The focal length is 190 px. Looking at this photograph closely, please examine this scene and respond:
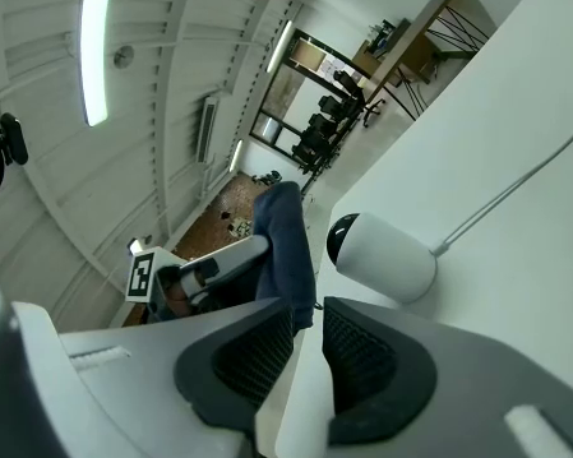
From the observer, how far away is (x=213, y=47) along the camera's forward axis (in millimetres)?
2152

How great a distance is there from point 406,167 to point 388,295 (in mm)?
246

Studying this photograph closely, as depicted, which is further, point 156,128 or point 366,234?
point 156,128

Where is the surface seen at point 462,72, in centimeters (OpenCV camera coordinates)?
(33.1, -29.3, 20.4)

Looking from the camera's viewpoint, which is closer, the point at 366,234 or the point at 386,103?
the point at 366,234

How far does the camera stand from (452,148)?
201 millimetres

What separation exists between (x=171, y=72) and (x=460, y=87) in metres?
2.68

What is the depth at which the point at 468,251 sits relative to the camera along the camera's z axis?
0.14m

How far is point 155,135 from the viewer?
236.3cm

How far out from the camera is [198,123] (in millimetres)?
3294

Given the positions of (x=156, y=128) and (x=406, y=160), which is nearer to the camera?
(x=406, y=160)

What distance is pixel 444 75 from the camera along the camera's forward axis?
1279 millimetres

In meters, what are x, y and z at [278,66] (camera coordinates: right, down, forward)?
(-0.281, -3.736, 3.601)

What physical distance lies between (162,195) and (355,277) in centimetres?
400.7

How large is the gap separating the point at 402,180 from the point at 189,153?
4.32 metres

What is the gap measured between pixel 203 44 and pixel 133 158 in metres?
1.89

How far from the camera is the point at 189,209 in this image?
15.432ft

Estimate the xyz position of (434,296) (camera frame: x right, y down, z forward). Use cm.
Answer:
(14.2, 7.1, 15.5)

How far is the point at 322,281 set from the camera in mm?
416

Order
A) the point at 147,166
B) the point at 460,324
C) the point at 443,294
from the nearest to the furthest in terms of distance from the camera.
the point at 460,324, the point at 443,294, the point at 147,166

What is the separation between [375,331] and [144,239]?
157.28 inches

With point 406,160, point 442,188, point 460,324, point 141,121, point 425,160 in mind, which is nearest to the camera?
point 460,324

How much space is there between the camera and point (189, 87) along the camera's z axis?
238.3 centimetres
